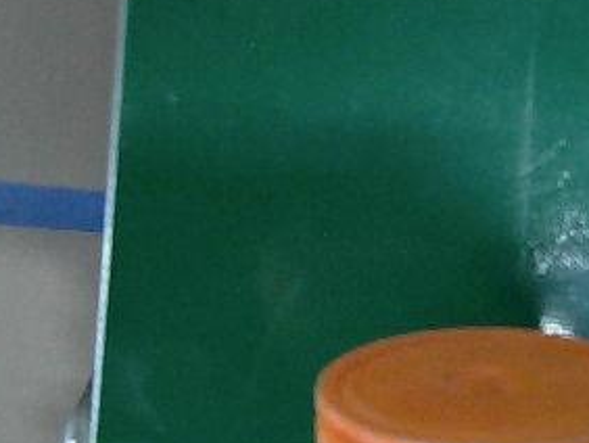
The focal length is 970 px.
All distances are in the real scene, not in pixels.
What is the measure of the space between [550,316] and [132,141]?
80 millimetres

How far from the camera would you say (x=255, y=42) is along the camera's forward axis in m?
0.163

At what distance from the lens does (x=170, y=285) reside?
6.71 inches

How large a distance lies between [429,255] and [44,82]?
11.0cm

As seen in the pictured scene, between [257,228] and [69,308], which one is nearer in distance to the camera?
[257,228]

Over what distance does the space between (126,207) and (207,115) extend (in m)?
0.021

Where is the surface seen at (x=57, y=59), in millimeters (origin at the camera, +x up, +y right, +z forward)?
(38, -55, 233)

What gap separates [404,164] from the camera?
0.168 metres

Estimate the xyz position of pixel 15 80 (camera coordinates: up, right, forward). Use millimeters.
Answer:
(33, -64, 233)

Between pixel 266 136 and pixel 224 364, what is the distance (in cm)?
4.1

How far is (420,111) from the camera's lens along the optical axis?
0.166 metres

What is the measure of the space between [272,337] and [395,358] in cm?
4.1

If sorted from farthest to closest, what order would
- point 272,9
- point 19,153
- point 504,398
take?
point 19,153 > point 272,9 > point 504,398

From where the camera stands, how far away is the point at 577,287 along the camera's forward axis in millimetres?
173

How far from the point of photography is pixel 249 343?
0.173 metres

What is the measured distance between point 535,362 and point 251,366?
59mm

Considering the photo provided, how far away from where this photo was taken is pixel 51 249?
241 mm

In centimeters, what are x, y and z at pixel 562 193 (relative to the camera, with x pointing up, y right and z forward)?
(0.5, 4.8, 16.9)

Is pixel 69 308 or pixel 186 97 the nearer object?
pixel 186 97

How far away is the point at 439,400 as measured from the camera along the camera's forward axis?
122mm

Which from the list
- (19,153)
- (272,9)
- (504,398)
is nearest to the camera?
(504,398)

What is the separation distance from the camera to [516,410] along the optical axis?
11.8 centimetres

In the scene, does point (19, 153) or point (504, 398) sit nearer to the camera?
point (504, 398)
